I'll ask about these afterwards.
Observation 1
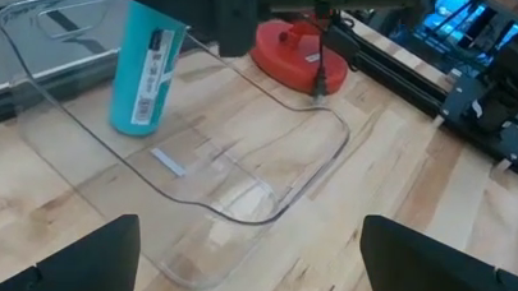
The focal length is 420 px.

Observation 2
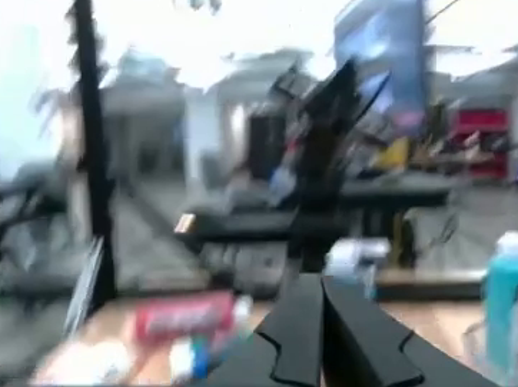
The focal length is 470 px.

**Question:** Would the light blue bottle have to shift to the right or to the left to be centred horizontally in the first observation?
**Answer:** right

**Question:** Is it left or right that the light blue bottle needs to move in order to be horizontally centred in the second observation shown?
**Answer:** left

